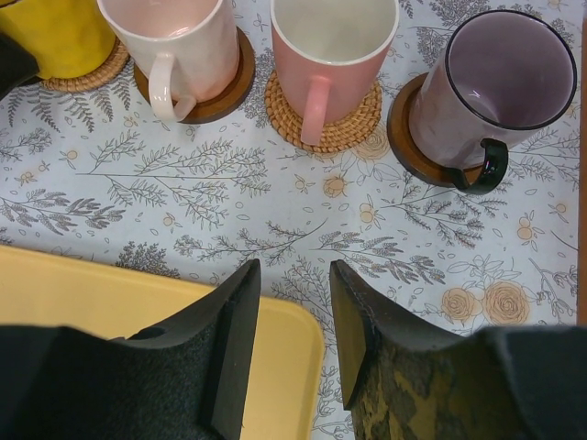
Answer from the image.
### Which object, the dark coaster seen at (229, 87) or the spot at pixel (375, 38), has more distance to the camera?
the dark coaster seen at (229, 87)

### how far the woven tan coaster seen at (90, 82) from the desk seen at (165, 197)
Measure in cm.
12.9 cm

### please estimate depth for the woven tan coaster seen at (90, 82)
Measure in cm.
32.1 cm

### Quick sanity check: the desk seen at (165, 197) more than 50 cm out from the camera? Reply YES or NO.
NO

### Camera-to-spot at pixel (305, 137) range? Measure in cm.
23.8 cm

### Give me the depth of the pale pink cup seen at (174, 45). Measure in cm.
23.6 cm

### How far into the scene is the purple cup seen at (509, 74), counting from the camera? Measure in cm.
27.7 cm

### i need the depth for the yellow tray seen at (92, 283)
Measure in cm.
28.9 cm

